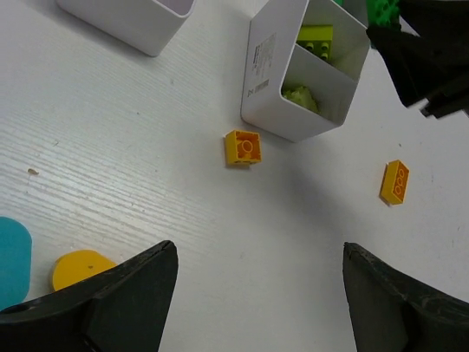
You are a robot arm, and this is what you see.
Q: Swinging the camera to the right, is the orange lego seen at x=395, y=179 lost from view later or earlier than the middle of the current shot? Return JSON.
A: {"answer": "later"}
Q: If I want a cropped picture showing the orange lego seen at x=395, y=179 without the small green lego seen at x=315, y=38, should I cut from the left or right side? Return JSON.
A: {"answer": "left"}
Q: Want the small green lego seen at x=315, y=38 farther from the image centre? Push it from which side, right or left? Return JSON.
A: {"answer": "left"}
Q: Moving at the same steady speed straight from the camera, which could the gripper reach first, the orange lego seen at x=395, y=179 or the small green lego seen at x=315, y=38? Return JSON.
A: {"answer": "the small green lego"}
